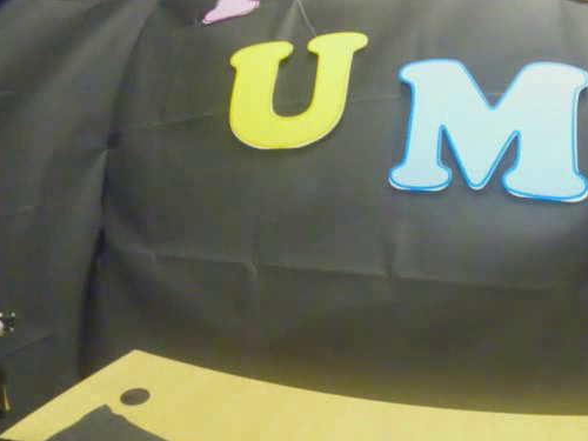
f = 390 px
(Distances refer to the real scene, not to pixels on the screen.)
1. Distance from the point at (162, 107) to the point at (273, 358)?
844 millimetres.
2. Distance from the point at (363, 284) to the point at (486, 66)?
551 millimetres.
3. Distance from the point at (228, 382) to the point at (539, 406)?
612 millimetres.
4. What's the range from the camera to the point at (162, 107)?
1034 millimetres.
5. Which has more distance from the camera: the point at (273, 358) or the point at (469, 351)?
The point at (273, 358).
6. Checking: how far is the point at (228, 382) from my camera right now?
616 millimetres.
